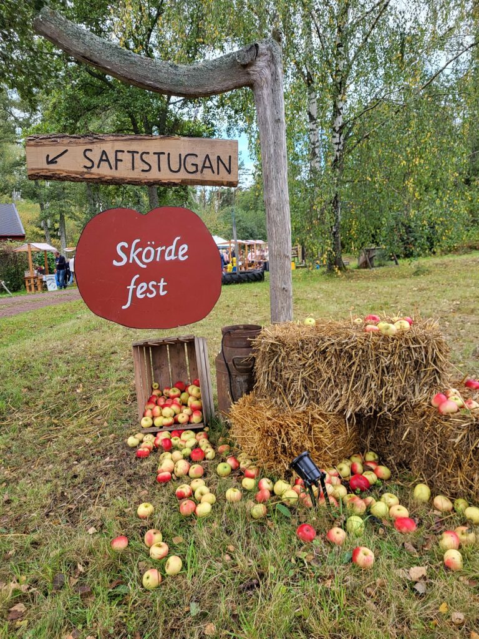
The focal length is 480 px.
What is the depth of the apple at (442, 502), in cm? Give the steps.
Endpoints: (432, 503), (452, 503)
Real size ≈ 9.1 cm
Size in pixels = 452 - 432 = 20 px
Distance = focal length × real size / size in pixels = 480 × 9.1 / 20 = 218.4 cm
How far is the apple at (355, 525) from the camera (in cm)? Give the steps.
Endpoints: (355, 515), (355, 536)
Real size ≈ 8.5 cm
Size in pixels = 536 - 515 = 21 px
Distance = focal length × real size / size in pixels = 480 × 8.5 / 21 = 194.3 cm
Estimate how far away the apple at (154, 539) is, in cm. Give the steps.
Endpoints: (150, 529), (150, 548)
Real size ≈ 8.3 cm
Size in pixels = 548 - 529 = 19 px
Distance = focal length × real size / size in pixels = 480 × 8.3 / 19 = 209.7 cm
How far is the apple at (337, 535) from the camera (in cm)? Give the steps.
Endpoints: (326, 536), (346, 536)
Real size ≈ 7.7 cm
Size in pixels = 346 - 326 = 20 px
Distance = focal length × real size / size in pixels = 480 × 7.7 / 20 = 184.8 cm
